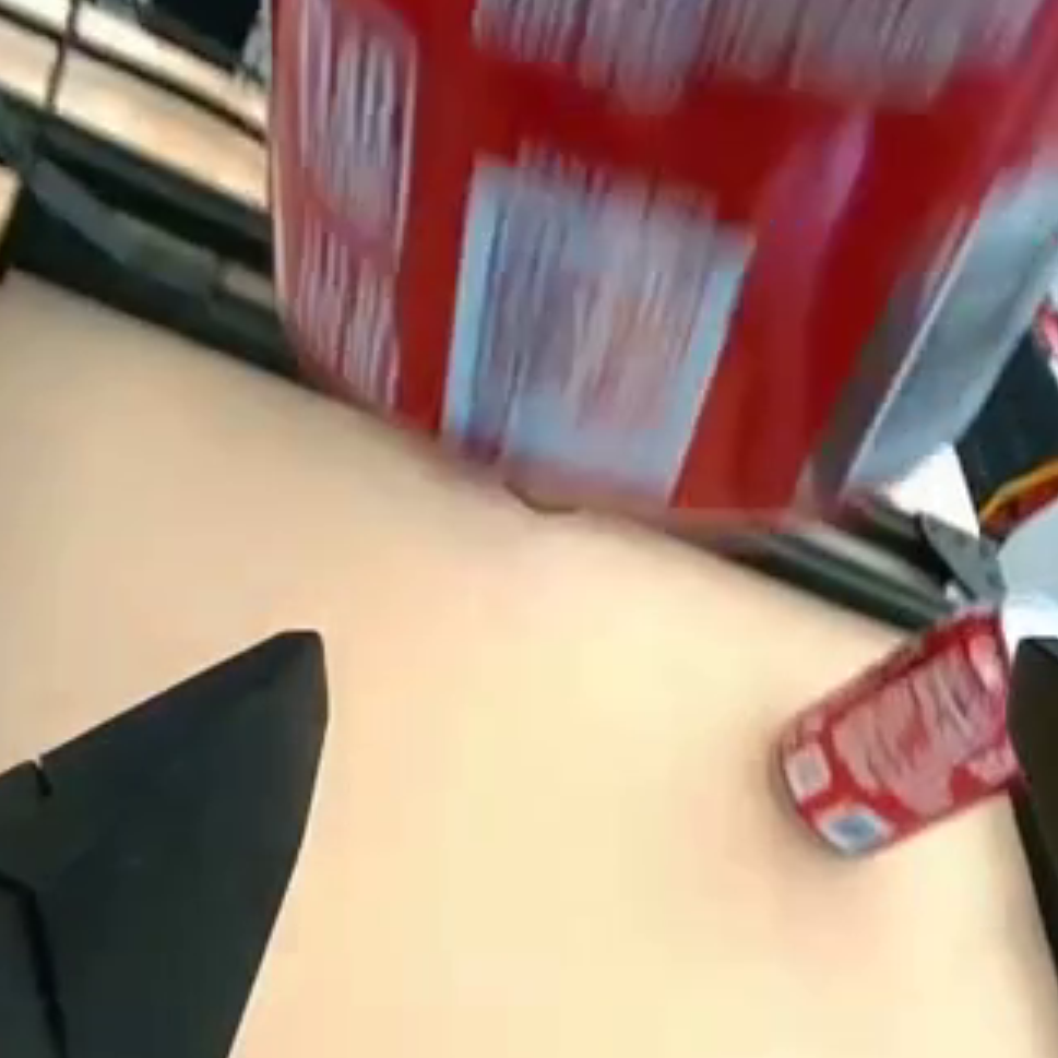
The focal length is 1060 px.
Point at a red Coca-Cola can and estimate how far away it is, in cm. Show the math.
Location: (899, 758)
Edges: (898, 653), (985, 799)
Span in pixels = sqrt((985 - 898)**2 + (799 - 653)**2) = 170 px
Actual span ~ 6.1 cm
Distance from the camera = focal length * actual span / span in pixels = 1060 * 6.1 / 170 = 38.0 cm
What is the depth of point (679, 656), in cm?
45.0
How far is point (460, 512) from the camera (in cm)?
42.8
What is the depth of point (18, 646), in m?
0.304
